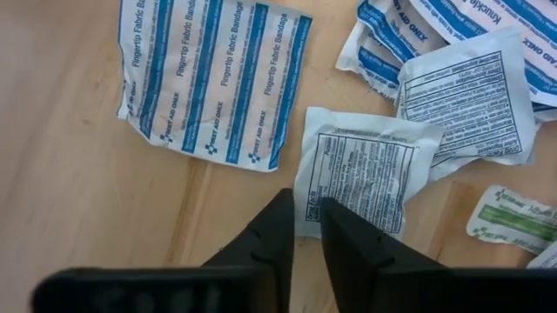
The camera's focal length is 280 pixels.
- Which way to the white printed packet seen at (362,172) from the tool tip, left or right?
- Right, I think.
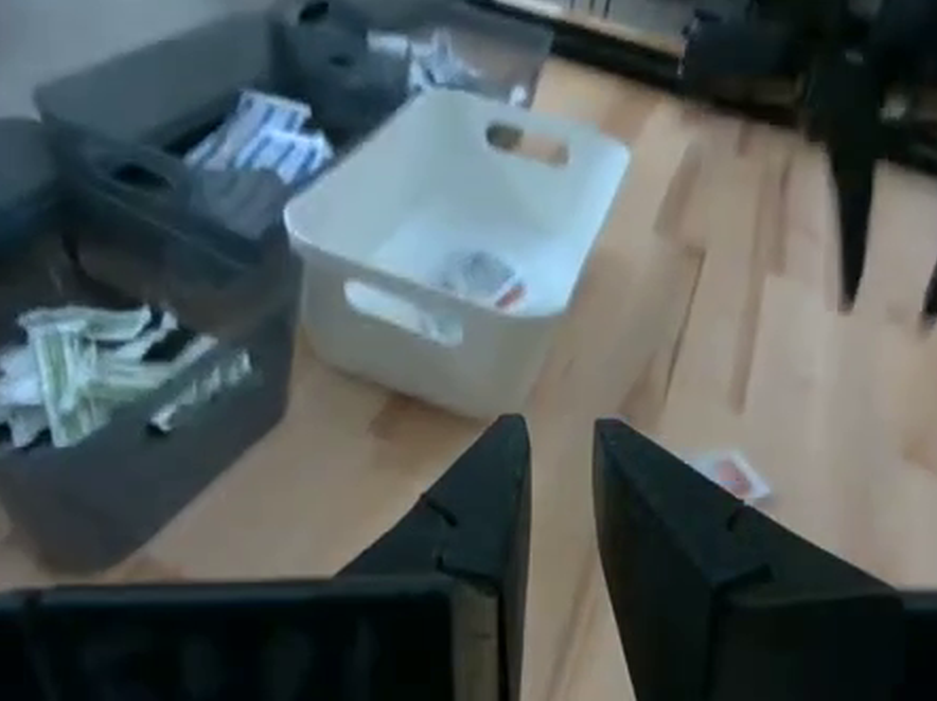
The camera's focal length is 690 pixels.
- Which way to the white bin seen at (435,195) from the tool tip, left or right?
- Left, I think.
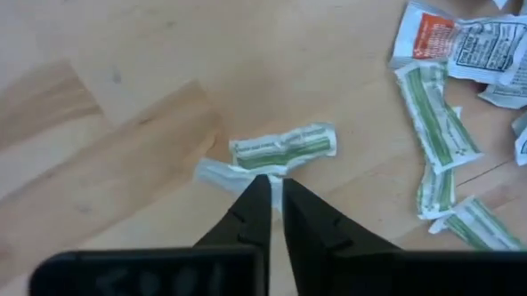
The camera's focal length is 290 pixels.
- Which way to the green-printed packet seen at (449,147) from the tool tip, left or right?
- Right, I think.
